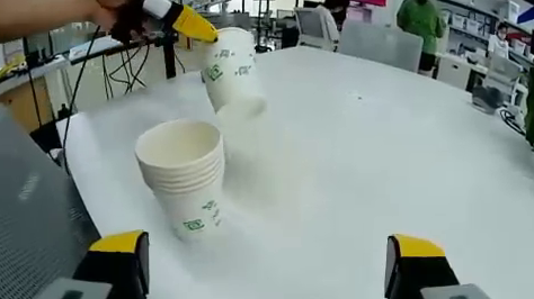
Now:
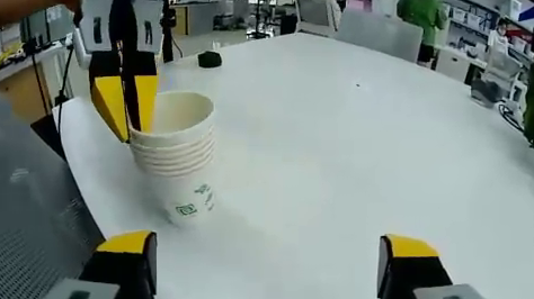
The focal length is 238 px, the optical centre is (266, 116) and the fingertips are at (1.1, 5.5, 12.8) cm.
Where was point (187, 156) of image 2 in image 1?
[194, 174]
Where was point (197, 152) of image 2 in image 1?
[204, 170]
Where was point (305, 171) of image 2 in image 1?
[310, 183]
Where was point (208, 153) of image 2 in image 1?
[215, 170]
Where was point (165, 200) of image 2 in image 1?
[172, 216]
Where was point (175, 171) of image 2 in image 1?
[182, 188]
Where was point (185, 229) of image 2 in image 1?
[193, 244]
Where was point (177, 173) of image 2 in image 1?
[184, 190]
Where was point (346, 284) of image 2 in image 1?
[350, 290]
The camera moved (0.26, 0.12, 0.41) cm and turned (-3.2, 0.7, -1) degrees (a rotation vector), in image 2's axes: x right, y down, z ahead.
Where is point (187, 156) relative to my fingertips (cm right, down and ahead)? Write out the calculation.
Match in image 1: (194, 174)
Lens distortion: small
With the camera's turn undone = (194, 174) rotated by (3.2, -0.7, 1) degrees = (191, 159)
Parallax in x = 191 - 187 = 4 px, too small to triangulate
Estimated depth ≈ 16.8 cm
Right of the camera ≈ -5.8 cm
Down from the camera ≈ 3.0 cm
Offset = (right, down, depth) - fingertips = (-5.8, 3.0, 16.8) - (1.1, 5.5, 12.8) = (-6.9, -2.5, 4.0) cm
Would closing now pinch that exact spot? no
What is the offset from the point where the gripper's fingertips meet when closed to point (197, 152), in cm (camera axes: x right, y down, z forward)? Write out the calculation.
Match in image 1: (204, 170)
Lens distortion: small
With the camera's turn undone = (204, 170) rotated by (3.2, -0.7, 1) degrees = (201, 155)
Parallax in x = 201 - 197 = 4 px, too small to triangulate
Estimated depth ≈ 17.3 cm
Right of the camera ≈ -5.2 cm
Down from the camera ≈ 2.7 cm
Offset = (right, down, depth) - fingertips = (-5.2, 2.7, 17.3) - (1.1, 5.5, 12.8) = (-6.3, -2.8, 4.5) cm
Would closing now pinch that exact spot? no
